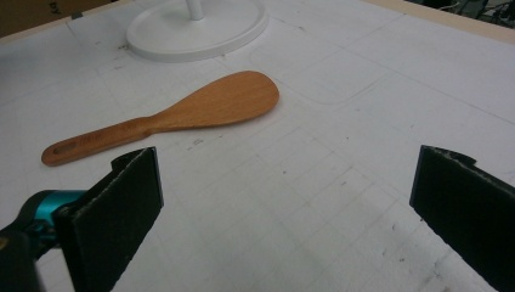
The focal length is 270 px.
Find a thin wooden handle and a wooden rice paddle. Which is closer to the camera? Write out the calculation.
Thin wooden handle: pixel (84, 145), depth: about 23.4 cm
Wooden rice paddle: pixel (241, 96), depth: about 26.2 cm
Depths: 23.4 < 26.2
Closer to the camera: thin wooden handle
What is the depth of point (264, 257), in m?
0.16
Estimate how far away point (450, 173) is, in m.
0.08
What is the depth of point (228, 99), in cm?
26.1
